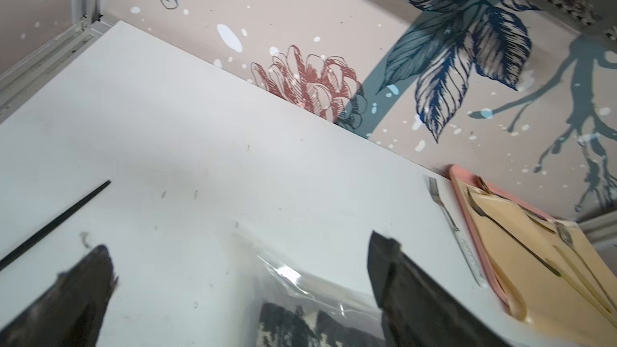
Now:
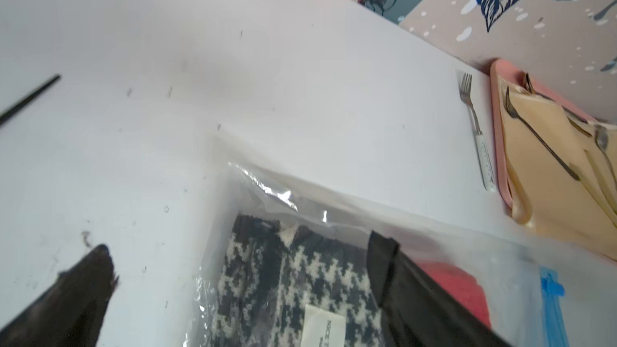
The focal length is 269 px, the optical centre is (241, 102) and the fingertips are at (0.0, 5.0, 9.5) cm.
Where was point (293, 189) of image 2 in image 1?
[306, 283]
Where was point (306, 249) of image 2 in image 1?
[328, 337]
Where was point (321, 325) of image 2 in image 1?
out of view
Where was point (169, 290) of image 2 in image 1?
out of view
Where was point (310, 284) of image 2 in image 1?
out of view
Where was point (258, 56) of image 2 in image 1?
[263, 165]
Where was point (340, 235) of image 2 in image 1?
[357, 325]
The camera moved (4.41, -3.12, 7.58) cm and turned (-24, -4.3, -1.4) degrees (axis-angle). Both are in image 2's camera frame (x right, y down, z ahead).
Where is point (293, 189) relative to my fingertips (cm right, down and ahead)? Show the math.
In image 1: (306, 283)
Lens distortion: small, but non-square pixels can throw off triangulation
Estimated depth ≈ 30.2 cm
Right of the camera ≈ 5.8 cm
Down from the camera ≈ 9.1 cm
From the fingertips = (right, down, depth) - fingertips = (5.8, 9.1, 30.2) - (0.0, 5.0, 9.5) = (5.8, 4.1, 20.7) cm
Between the fingers? no
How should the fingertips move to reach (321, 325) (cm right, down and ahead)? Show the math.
In image 1: out of view, so can't triangulate
Estimated depth ≈ 22.9 cm
Right of the camera ≈ 6.8 cm
Down from the camera ≈ 17.8 cm
From the fingertips = (right, down, depth) - fingertips = (6.8, 17.8, 22.9) - (0.0, 5.0, 9.5) = (6.8, 12.8, 13.4) cm
Between the fingers? no
